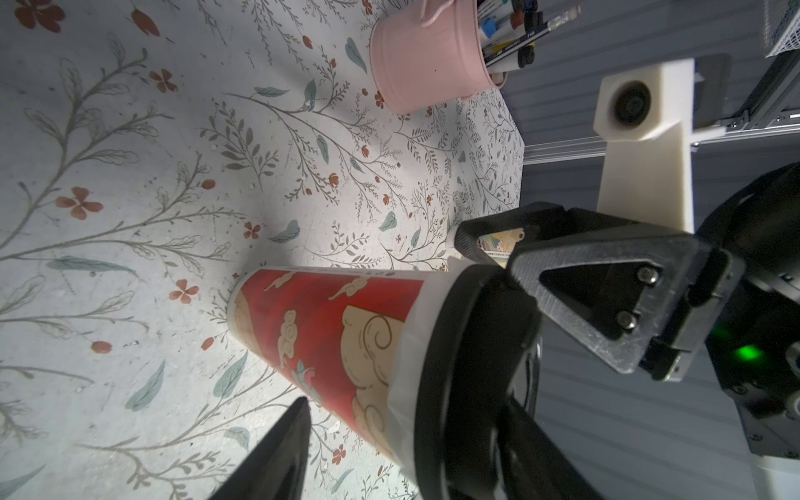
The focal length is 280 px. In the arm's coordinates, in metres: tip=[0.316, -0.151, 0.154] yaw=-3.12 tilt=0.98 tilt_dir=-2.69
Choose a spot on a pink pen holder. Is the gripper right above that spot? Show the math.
Pink pen holder: pixel (426, 56)
Going straight down, the gripper lands at: (399, 408)
Offset right in the picture ≈ 0.166 m
Offset up in the picture ≈ 0.197 m
Picture right, in the arm's axes = (cos(yaw), sin(yaw)) = (cos(-3.12), sin(-3.12)) = (-1.000, -0.022)
Picture up, in the arm's axes = (-sin(yaw), cos(yaw)) = (0.022, -1.000)
Move = offset right · picture right + offset up · picture up = 0.166 · (-1.000, -0.022) + 0.197 · (0.022, -1.000) = (-0.162, -0.201) m
Goal = tip + move = (0.316, -0.151) + (-0.162, -0.201) = (0.154, -0.352) m
Length of the move = √((-0.162)² + (-0.201)²) = 0.258 m
Lined up (within 0.02 m)? 0.258 ≥ 0.02, so no
